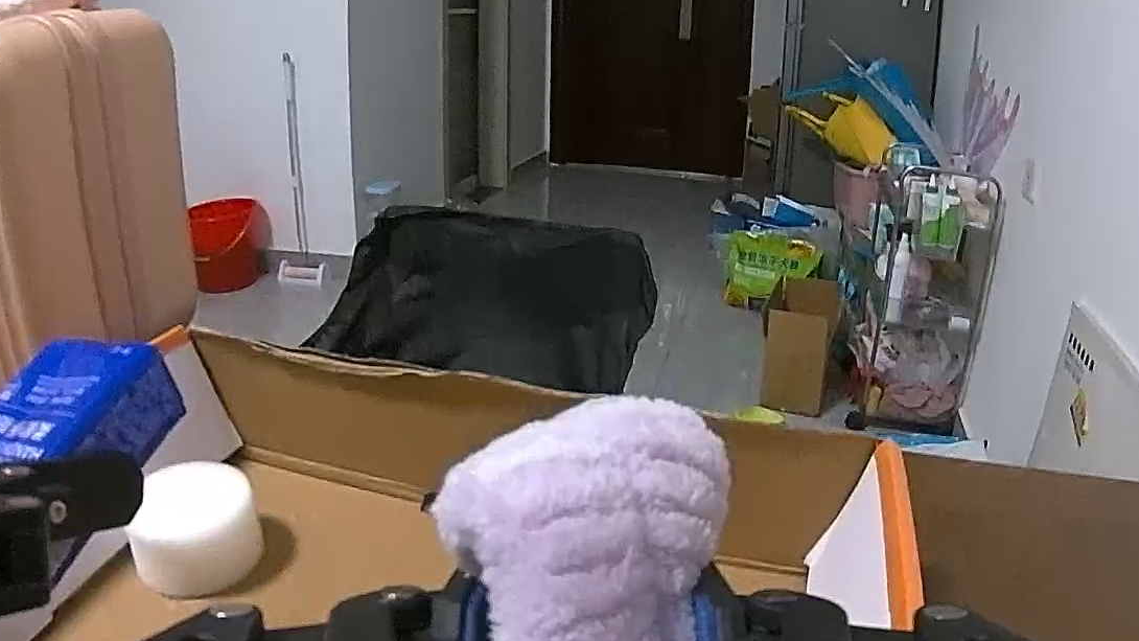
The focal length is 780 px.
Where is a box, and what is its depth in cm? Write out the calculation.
Location: (804, 308)
Opposite edges: (765, 338), (830, 350)
Span in pixels = sqrt((830 - 765)^2 + (350 - 338)^2) = 66 px
Real span: about 17.0 cm
Depth = focal length * real span / span in pixels = 780 * 17.0 / 66 = 200.9 cm
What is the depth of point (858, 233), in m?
2.203
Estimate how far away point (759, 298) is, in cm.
231.0
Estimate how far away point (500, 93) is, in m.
3.759
